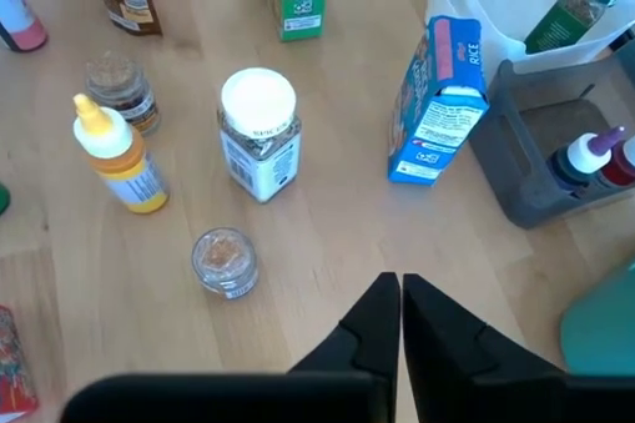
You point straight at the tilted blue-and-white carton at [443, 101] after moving 4.0 cm right and 3.6 cm up.
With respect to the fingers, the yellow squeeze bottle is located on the left.
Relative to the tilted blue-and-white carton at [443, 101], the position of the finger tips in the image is lower.
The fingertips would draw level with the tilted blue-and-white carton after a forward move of 17.7 cm.
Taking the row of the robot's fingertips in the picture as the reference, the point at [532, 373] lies below it.
